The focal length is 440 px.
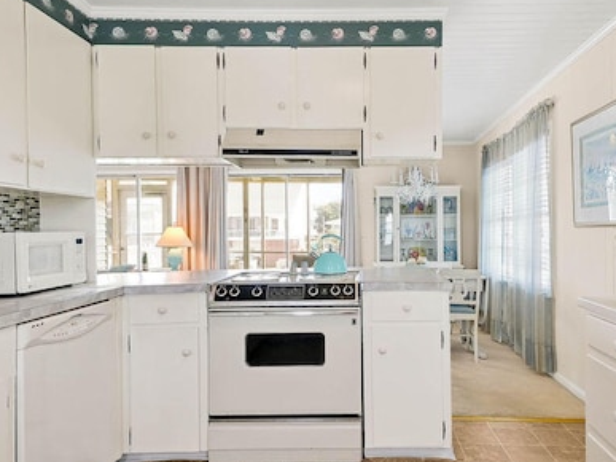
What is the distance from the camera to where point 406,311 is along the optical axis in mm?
2355

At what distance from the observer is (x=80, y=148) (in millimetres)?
2732

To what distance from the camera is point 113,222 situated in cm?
675

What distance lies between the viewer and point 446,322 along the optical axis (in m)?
2.32

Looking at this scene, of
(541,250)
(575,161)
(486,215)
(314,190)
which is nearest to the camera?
(575,161)

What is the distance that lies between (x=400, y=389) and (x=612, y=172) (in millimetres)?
1912

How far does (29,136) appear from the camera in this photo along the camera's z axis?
2313 mm

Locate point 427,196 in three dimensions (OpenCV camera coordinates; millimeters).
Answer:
(1603, -450, 5632)

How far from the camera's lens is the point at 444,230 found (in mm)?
5761

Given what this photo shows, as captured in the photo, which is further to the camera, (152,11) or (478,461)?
(152,11)

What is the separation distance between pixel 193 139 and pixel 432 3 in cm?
163

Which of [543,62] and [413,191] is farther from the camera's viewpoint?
[413,191]

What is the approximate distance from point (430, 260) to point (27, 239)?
4584 millimetres

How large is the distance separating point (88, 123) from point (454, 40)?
2.41 meters

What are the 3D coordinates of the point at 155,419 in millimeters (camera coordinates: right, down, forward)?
(-811, 1037, 2545)

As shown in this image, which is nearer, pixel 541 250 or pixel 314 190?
pixel 541 250

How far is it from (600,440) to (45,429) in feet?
7.38

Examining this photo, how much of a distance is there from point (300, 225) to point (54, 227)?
3.82m

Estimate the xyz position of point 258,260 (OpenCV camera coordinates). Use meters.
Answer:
(-0.66, 0.43, 6.53)

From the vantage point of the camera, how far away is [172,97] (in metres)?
2.83

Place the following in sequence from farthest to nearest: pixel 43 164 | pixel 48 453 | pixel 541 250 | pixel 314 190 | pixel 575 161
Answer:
1. pixel 314 190
2. pixel 541 250
3. pixel 575 161
4. pixel 43 164
5. pixel 48 453

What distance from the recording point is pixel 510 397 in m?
3.18

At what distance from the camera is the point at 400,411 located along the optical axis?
7.73 ft
